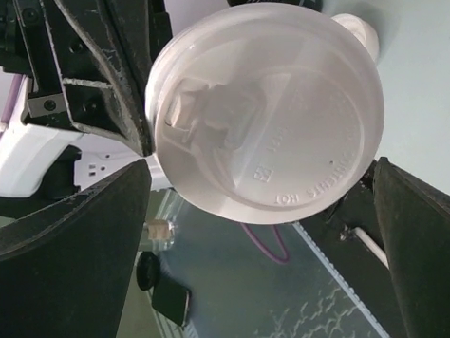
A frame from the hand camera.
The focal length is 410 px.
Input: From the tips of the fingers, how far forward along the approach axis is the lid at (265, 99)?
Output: Around 16 millimeters.
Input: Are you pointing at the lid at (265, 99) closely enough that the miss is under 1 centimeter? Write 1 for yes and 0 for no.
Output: 0
